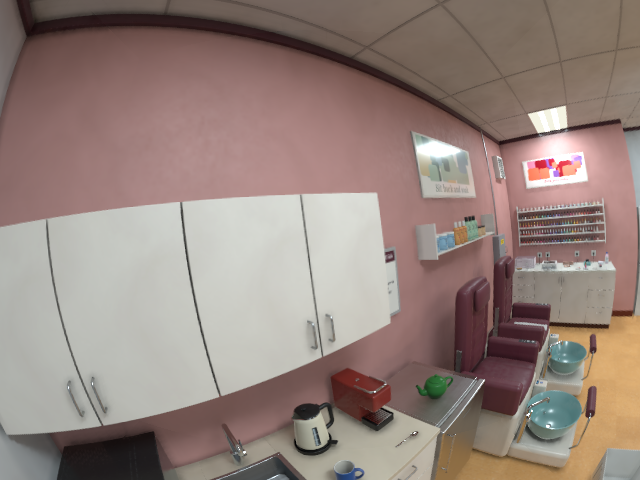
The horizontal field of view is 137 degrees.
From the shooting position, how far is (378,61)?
159.1cm

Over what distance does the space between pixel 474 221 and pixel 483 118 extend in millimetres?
1528

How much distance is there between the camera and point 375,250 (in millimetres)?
1113

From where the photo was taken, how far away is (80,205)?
69.7 centimetres

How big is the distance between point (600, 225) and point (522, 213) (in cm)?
144.4

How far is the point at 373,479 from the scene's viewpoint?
739 mm

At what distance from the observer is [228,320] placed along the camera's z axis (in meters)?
0.73

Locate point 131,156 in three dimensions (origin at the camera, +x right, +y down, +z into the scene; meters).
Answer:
(-0.727, -0.322, 0.819)

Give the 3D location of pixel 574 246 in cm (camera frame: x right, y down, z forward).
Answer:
(402.1, 10.3, 286.6)

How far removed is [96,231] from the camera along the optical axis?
1.702 ft

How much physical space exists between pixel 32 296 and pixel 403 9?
195.4 centimetres

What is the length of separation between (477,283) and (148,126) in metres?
2.19

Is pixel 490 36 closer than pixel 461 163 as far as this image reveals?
Yes

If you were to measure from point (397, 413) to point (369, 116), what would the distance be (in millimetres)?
1788

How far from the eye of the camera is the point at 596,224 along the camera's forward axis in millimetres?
2514

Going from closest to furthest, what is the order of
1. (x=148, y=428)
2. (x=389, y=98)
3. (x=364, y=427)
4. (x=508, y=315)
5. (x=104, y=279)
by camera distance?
1. (x=104, y=279)
2. (x=148, y=428)
3. (x=364, y=427)
4. (x=389, y=98)
5. (x=508, y=315)

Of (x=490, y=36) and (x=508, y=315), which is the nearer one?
(x=490, y=36)

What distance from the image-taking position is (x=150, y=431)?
30.09 inches

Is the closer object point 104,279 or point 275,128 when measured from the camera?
point 104,279

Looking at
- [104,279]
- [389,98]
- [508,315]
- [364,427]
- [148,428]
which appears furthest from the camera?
[508,315]

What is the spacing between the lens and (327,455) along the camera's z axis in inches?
36.20

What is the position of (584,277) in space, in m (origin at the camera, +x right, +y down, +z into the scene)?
(3.702, 0.525, 2.408)

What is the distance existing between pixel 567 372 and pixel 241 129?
335.3cm
